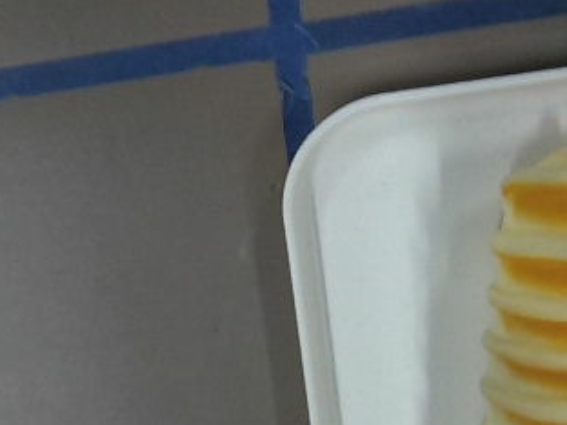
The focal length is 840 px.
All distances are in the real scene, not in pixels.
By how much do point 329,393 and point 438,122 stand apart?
98mm

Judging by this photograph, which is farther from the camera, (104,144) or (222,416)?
(222,416)

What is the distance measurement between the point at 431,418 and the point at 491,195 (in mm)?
80

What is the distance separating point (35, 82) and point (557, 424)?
7.61 inches

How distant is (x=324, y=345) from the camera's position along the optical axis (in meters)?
0.28

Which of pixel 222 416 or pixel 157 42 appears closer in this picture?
pixel 157 42

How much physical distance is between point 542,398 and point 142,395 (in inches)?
5.22

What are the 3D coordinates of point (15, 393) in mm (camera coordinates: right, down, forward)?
(-95, 64, 289)

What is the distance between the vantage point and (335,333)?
28.5 centimetres

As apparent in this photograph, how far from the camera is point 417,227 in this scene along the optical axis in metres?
0.28

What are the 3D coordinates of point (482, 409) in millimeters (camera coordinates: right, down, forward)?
(69, 69, 292)

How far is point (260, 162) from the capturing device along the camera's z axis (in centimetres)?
27.5

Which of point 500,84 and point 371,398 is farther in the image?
point 371,398

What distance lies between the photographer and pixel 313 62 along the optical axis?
26.9 centimetres

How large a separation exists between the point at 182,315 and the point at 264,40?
95mm

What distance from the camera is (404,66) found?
0.886 feet

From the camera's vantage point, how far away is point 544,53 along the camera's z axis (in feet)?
0.89

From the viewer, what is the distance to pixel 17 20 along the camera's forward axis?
0.26 meters

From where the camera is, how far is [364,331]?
0.29 m

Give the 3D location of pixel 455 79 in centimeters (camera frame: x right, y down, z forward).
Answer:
(5.4, -4.2, 27.2)
